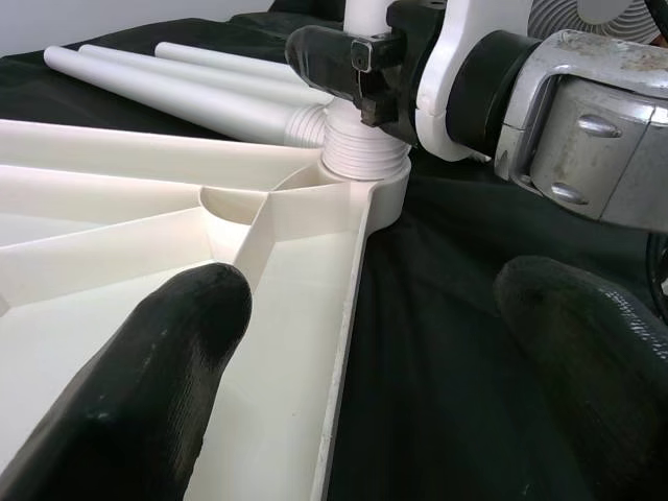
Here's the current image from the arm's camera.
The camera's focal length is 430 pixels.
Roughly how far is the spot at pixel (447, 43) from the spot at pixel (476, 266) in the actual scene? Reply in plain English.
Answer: From the spot at pixel (447, 43) to the spot at pixel (476, 266) it is 12.5 cm.
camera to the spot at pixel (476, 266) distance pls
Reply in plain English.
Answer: Along the camera's viewing axis, the spot at pixel (476, 266) is 23.7 cm out.
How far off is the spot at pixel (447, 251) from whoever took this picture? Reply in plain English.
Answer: The spot at pixel (447, 251) appears at a camera distance of 24.8 cm.
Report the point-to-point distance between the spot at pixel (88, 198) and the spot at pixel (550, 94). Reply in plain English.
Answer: Going straight from the spot at pixel (88, 198) to the spot at pixel (550, 94) covers 23.3 cm.
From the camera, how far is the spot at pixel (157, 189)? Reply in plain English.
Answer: From the lens, the spot at pixel (157, 189) is about 23.1 cm away.
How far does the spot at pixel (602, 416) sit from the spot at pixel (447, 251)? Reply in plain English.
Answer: The 3D distance between the spot at pixel (447, 251) and the spot at pixel (602, 416) comes to 18.4 cm.
